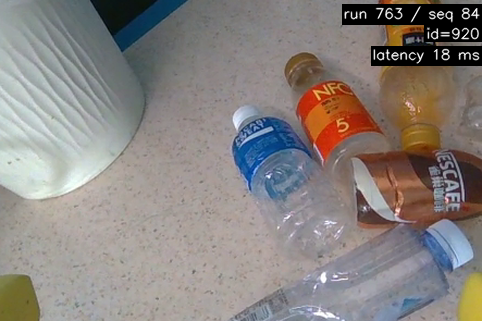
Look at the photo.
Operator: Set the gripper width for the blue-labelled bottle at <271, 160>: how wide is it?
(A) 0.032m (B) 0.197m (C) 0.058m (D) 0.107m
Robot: C
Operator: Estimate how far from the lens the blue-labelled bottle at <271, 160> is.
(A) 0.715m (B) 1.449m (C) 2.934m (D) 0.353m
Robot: D
